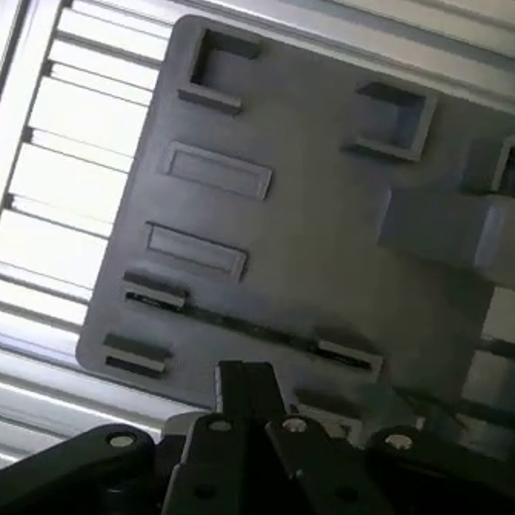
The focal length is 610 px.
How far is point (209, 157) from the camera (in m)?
0.326
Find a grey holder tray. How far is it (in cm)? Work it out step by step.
Location: (265, 243)
Edges: (126, 189), (489, 300)
Size in pixels = √((489 − 126)² + (300 − 189)²) = 380 px
Physical size ≈ 21.6 cm
Depth = focal length × physical size / size in pixels = 610 × 21.6 / 380 = 34.7 cm
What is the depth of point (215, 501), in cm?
8.2
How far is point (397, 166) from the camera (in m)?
0.337
